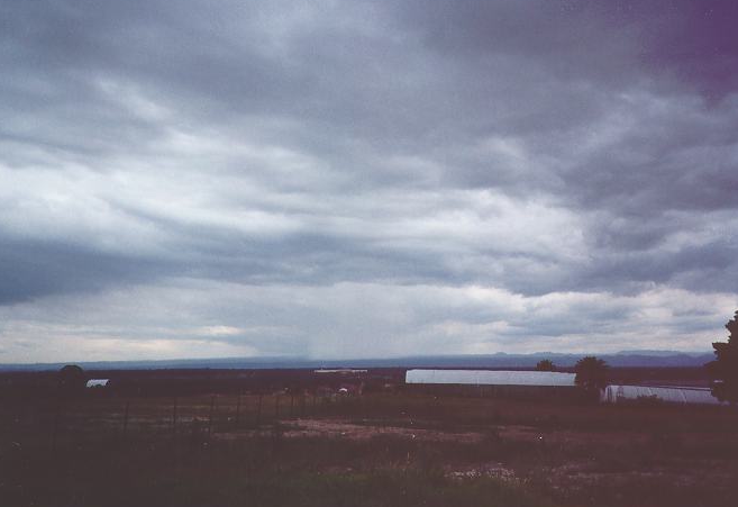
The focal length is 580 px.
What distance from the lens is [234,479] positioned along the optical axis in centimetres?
1779

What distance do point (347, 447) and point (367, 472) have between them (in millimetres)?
5873

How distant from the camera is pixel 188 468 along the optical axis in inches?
770

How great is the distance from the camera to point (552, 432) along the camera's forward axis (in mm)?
37508

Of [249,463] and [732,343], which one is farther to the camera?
[732,343]

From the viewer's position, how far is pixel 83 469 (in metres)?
18.6

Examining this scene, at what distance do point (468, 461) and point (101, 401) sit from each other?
45826 millimetres

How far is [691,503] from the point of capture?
698 inches

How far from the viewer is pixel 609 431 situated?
39.3 meters

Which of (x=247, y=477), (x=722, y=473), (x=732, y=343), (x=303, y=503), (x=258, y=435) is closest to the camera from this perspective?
(x=303, y=503)

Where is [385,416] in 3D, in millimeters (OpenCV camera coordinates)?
(1359, 13154, 46759)

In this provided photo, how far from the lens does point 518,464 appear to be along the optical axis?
2466 cm

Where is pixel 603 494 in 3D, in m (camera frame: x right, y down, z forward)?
(7.51, 7.70, 18.55)

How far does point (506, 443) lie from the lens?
95.1ft

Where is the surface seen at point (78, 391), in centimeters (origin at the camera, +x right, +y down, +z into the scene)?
(-3361, 1598, 6695)

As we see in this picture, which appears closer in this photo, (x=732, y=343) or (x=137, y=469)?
(x=137, y=469)

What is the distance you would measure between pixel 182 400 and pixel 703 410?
5672 cm

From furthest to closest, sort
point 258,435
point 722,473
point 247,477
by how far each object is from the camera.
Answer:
point 258,435, point 722,473, point 247,477

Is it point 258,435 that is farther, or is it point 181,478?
point 258,435

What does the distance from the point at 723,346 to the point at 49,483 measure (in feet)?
157

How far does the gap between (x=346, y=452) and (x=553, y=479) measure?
8507 mm

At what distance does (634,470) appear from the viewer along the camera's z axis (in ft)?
80.5

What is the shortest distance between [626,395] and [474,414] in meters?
29.4
